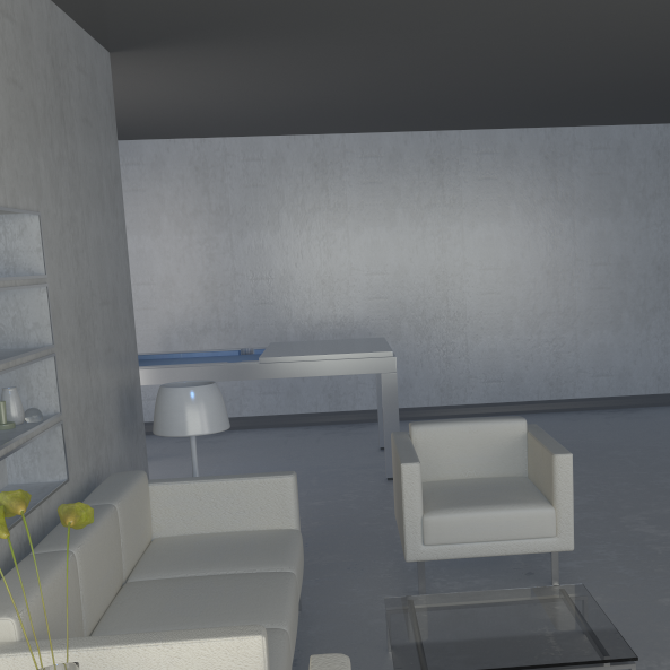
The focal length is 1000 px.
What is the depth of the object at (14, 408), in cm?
350.4
